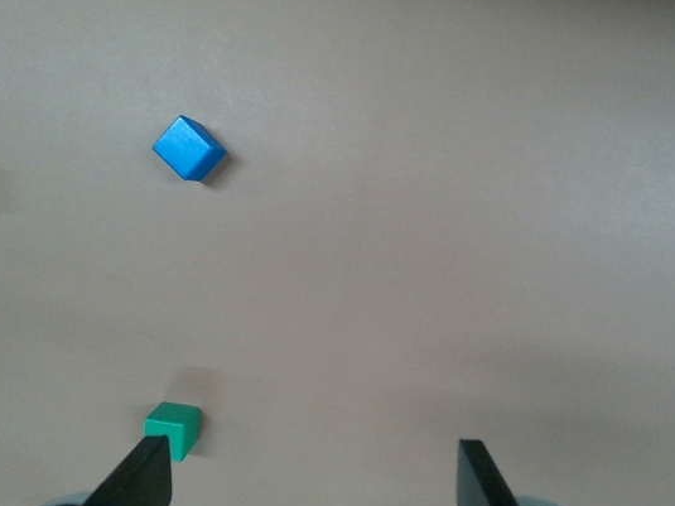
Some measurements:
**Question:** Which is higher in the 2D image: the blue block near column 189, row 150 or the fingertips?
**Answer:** The blue block near column 189, row 150 is higher in the 2D image.

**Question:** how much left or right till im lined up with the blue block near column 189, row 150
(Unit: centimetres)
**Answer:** Roughly 15.8 centimetres left for the blue block near column 189, row 150.

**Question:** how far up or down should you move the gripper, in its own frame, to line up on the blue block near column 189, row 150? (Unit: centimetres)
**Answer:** The up/down offset of the blue block near column 189, row 150 from the tool axis, in the gripper's frame, is 14.8 centimetres up.

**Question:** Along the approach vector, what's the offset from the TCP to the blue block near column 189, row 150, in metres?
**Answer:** Approximately 0.378 metres.

